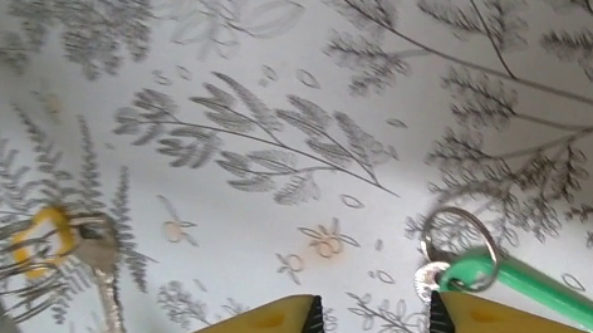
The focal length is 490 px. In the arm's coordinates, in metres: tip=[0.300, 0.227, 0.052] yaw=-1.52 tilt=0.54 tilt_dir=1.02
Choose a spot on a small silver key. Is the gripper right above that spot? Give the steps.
Small silver key: pixel (426, 277)
Going straight down, the gripper lands at: (443, 242)
Error right in the image: about -0.006 m
Error up in the image: about -0.011 m
Image right, in the arm's axes = (cos(yaw), sin(yaw)) = (cos(-1.52), sin(-1.52)) = (0.051, -0.999)
Image up, in the arm's axes = (-sin(yaw), cos(yaw)) = (0.999, 0.051)
Move = error right * image right + error up * image up = -0.006 * (0.051, -0.999) + (-0.011) * (0.999, 0.051) = (-0.011, 0.005) m
Goal = tip + move = (0.300, 0.227) + (-0.011, 0.005) = (0.289, 0.232) m
Length of the move = sqrt((-0.011)^2 + 0.005^2) = 0.012 m
Lined up (within 0.02 m)? 0.012 < 0.02, so yes
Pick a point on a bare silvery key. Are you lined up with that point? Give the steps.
Bare silvery key: pixel (97, 249)
Going straight down, the gripper lands at: (443, 242)
Error right in the image: about -0.142 m
Error up in the image: about -0.025 m
Image right, in the arm's axes = (cos(yaw), sin(yaw)) = (cos(-1.52), sin(-1.52)) = (0.051, -0.999)
Image up, in the arm's axes = (-sin(yaw), cos(yaw)) = (0.999, 0.051)
Move = error right * image right + error up * image up = -0.142 * (0.051, -0.999) + (-0.025) * (0.999, 0.051) = (-0.032, 0.141) m
Goal = tip + move = (0.300, 0.227) + (-0.032, 0.141) = (0.268, 0.368) m
Length of the move = sqrt((-0.032)^2 + 0.141^2) = 0.145 m
Lined up (within 0.02 m)? 0.145 >= 0.02, so no
